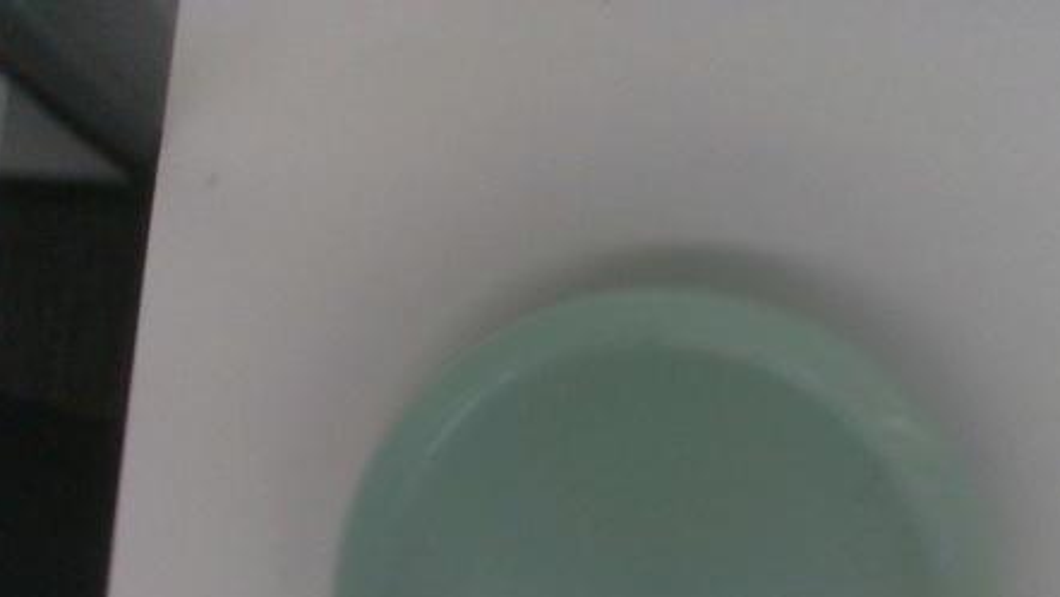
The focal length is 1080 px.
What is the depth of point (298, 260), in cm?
33.3
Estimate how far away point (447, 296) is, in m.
0.33
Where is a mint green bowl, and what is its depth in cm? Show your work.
Pixel: (660, 576)
Edges: (336, 575), (996, 575)
Size in the image = 996 - 336 = 660 px
Physical size ≈ 18.9 cm
Distance = focal length * physical size / size in the image = 1080 * 18.9 / 660 = 30.9 cm
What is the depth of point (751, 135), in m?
0.34
